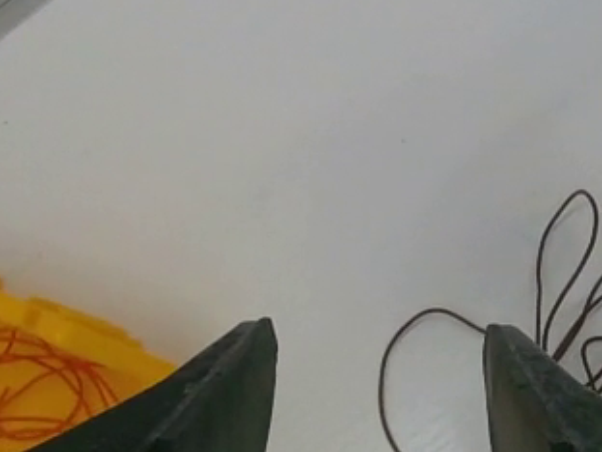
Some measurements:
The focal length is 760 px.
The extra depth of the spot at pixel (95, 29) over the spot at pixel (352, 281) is 4 inches.
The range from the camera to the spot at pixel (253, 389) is 5 inches.
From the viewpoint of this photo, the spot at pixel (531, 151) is 13 inches away.
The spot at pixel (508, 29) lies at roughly 14 inches from the camera.
